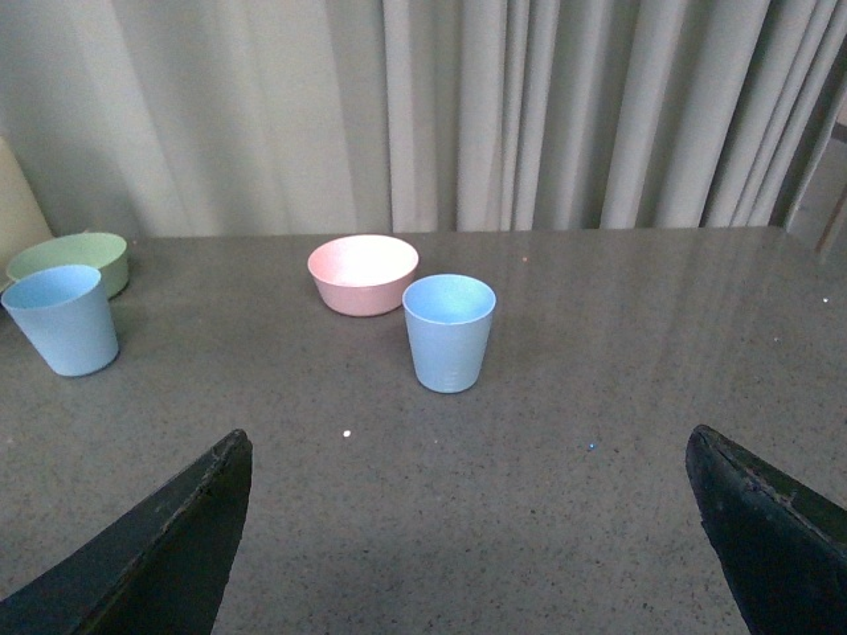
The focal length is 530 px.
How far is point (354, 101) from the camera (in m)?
0.62
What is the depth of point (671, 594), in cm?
30.5
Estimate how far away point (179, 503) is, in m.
0.08
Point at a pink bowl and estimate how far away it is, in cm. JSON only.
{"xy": [363, 271], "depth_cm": 62.0}
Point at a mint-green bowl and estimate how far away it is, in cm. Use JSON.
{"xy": [98, 250], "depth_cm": 63.3}
